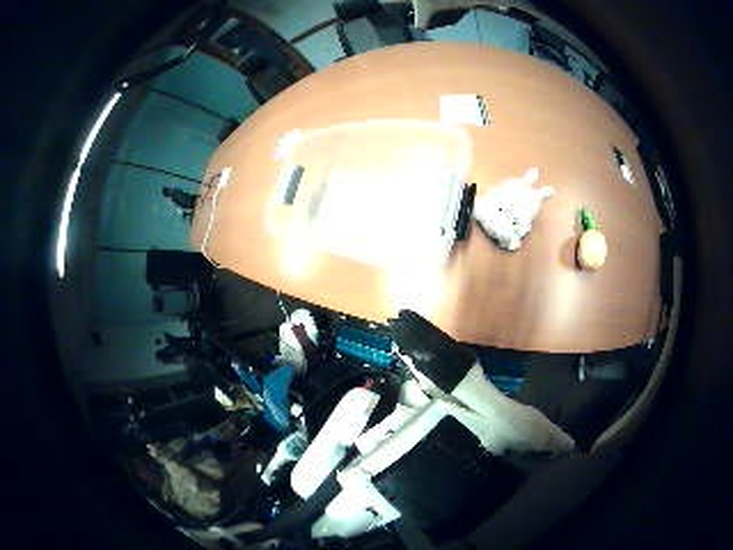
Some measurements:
The segment joining point x=312, y=255 and the white plush toy located at x=509, y=211 has a length of 22 inches.
The segment joining point x=347, y=287 and point x=241, y=285 has a length of 95 inches.
The direct distance between point x=282, y=230 and point x=369, y=131 works out to 12 inches.
Comparing how far the white plush toy located at x=509, y=211 and point x=369, y=131 are from the camera, the nearer is the white plush toy located at x=509, y=211.
